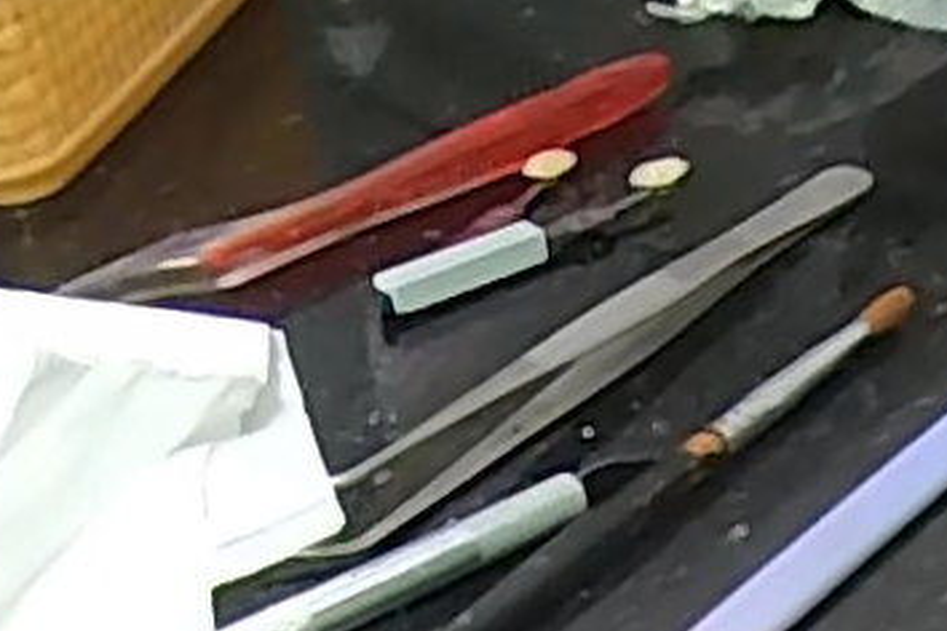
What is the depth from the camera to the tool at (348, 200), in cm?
31.6
